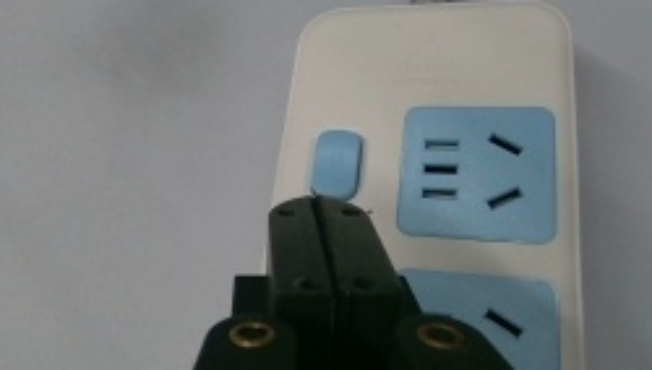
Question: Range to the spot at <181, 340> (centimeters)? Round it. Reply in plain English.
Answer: That's 16 centimeters.

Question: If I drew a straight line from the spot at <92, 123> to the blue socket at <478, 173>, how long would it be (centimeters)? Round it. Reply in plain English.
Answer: Roughly 13 centimeters.

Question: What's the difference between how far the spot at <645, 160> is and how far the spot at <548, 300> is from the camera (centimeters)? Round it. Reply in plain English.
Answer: It's 4 centimeters farther away.

